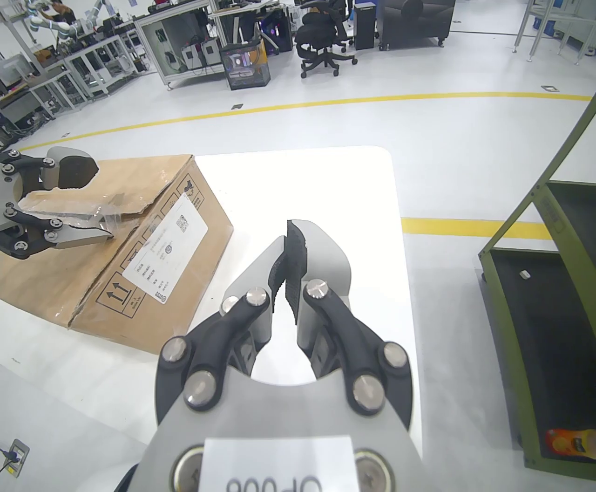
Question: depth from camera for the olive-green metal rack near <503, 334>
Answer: 62.4 cm

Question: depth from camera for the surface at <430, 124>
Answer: 155.5 cm

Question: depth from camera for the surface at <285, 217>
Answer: 43.7 cm

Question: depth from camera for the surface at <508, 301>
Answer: 65.8 cm

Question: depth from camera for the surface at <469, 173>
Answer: 120.9 cm

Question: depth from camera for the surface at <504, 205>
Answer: 104.4 cm

